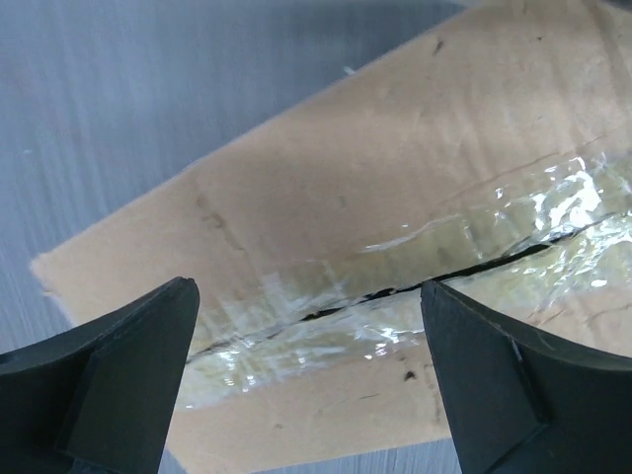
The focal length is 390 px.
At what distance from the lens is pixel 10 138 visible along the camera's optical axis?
11.67 inches

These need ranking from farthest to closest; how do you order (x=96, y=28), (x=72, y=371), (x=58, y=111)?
1. (x=58, y=111)
2. (x=96, y=28)
3. (x=72, y=371)

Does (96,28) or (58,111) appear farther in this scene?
(58,111)

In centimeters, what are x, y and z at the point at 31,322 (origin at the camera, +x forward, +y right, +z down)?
(37.5, -28.0, 8.1)

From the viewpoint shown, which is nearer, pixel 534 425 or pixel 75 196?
pixel 534 425

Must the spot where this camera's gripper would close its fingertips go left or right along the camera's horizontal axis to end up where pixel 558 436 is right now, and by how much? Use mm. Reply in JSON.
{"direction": "right", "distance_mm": 46}

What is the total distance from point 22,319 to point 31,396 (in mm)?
402

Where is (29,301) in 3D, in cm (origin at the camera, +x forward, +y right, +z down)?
(36.4, -27.3, 5.9)

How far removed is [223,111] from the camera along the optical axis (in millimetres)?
252

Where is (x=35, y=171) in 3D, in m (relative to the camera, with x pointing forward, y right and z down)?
(0.303, -0.223, -0.054)

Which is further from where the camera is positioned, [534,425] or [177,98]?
[177,98]

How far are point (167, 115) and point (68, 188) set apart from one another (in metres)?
0.112

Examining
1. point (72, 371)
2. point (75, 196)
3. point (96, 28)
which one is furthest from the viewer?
point (75, 196)

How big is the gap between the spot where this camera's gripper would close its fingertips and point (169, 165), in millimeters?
178

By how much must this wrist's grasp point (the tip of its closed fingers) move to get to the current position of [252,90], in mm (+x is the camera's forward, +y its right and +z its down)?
(94, -37, -112)

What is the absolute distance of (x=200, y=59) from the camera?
9.53 inches

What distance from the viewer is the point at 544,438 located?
7.2 centimetres

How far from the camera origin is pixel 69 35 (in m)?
0.254

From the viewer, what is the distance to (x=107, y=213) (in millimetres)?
304

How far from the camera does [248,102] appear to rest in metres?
0.246

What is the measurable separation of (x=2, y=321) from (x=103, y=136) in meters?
0.247

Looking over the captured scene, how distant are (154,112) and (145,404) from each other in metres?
0.216

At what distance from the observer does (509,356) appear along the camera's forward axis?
0.084 meters

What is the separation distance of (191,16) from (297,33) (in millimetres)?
68

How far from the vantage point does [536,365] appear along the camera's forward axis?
0.074 m

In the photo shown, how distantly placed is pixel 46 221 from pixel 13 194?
0.034 meters

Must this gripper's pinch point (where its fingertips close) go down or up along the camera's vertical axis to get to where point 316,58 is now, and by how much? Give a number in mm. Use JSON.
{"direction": "up", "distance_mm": 125}
